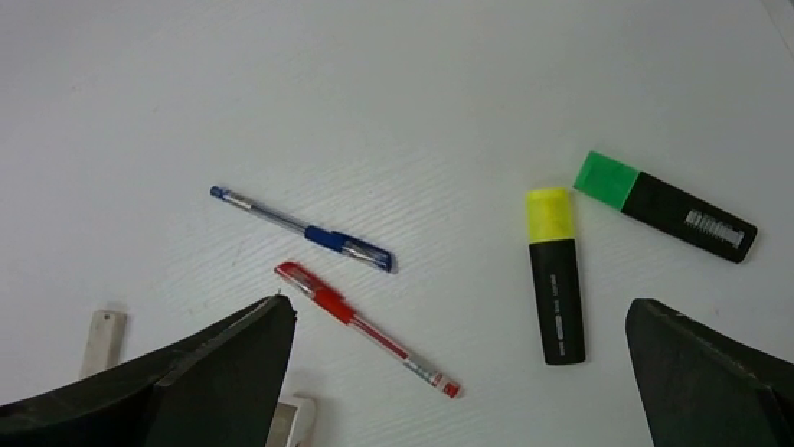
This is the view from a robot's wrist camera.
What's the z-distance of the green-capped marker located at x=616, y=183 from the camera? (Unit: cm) I'd estimate 33 cm.
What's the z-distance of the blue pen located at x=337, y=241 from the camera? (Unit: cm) I'd estimate 38 cm.
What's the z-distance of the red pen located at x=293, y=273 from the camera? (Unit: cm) I'd estimate 38 cm.
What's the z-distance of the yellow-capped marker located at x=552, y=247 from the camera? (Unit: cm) I'd estimate 33 cm.
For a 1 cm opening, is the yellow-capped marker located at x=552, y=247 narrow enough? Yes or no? no
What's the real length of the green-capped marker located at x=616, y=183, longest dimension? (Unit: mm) It measures roughly 102 mm.
